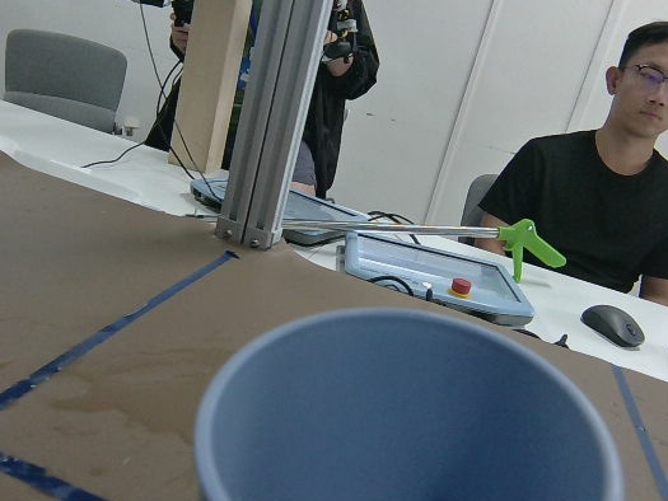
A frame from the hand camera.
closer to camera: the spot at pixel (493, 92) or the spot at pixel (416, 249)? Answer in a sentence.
The spot at pixel (416, 249) is nearer the lens.
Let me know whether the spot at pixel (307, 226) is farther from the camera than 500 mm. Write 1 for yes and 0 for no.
1
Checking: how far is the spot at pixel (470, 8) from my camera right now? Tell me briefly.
Roughly 2298 mm.
